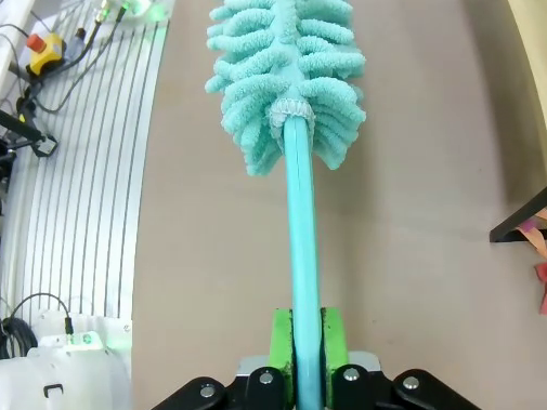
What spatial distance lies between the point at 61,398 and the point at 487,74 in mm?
673

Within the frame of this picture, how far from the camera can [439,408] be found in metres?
0.084

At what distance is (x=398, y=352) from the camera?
13.72 inches

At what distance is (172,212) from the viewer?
17.93 inches

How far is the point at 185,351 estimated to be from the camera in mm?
410

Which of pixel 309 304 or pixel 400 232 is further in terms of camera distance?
pixel 400 232

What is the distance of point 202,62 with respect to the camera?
498 mm

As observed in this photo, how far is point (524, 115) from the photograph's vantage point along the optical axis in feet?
1.191

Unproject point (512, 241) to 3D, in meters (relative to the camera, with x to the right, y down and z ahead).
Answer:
(0.239, 0.036, 0.340)

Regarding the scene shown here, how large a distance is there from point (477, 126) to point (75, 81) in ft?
2.578

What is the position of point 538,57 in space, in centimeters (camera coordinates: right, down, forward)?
(18.6, -10.6, 21.8)

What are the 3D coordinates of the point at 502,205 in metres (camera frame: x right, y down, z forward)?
(0.232, -0.001, 0.352)

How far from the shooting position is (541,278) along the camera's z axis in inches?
12.69

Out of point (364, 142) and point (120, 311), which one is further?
point (120, 311)

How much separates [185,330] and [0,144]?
2.120ft

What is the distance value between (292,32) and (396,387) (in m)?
0.133

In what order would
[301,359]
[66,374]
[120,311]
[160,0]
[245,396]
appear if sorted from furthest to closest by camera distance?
[160,0]
[120,311]
[66,374]
[301,359]
[245,396]

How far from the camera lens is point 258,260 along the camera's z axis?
0.412 meters

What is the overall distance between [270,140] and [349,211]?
0.252 m

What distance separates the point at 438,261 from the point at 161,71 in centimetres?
42.9

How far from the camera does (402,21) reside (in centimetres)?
43.1

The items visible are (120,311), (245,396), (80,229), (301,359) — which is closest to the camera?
(245,396)

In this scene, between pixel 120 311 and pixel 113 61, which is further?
pixel 113 61
